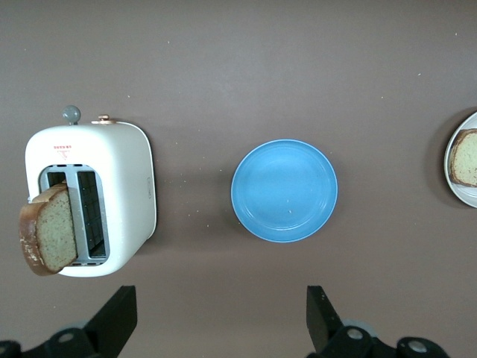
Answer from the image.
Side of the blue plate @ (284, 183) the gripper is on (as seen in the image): left
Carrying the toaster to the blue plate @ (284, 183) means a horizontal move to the right in the frame.
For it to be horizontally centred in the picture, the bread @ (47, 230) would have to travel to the right.
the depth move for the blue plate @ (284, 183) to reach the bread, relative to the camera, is closer
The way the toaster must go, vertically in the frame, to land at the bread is down.
